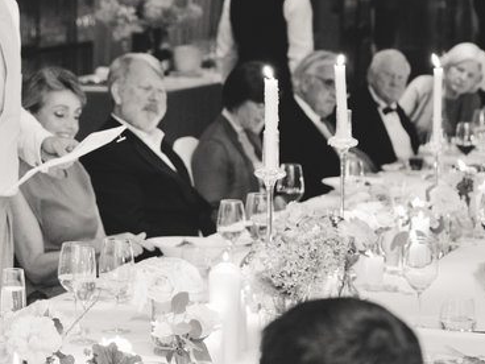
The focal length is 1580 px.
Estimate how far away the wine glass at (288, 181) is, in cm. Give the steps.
Opposite edges: (288, 163), (288, 203)
True span ≈ 11.6 cm
Apparent span = 203 − 163 = 40 px
Depth = focal length × true span ÷ apparent span = 1580 × 11.6 ÷ 40 = 458.2 cm
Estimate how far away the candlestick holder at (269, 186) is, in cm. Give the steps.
Opposite edges: (262, 162), (273, 235)
True span ≈ 16.6 cm
Apparent span = √((273 − 262)² + (235 − 162)²) = 74 px
Depth = focal length × true span ÷ apparent span = 1580 × 16.6 ÷ 74 = 354.4 cm
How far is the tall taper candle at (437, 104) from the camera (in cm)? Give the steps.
Opposite edges: (438, 56), (438, 152)
True span ≈ 29.1 cm
Apparent span = 152 − 56 = 96 px
Depth = focal length × true span ÷ apparent span = 1580 × 29.1 ÷ 96 = 478.9 cm
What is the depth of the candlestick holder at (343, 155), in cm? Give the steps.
Opposite edges: (351, 137), (338, 217)
True span ≈ 19.7 cm
Apparent span = √((351 − 338)² + (217 − 137)²) = 81 px
Depth = focal length × true span ÷ apparent span = 1580 × 19.7 ÷ 81 = 384.3 cm
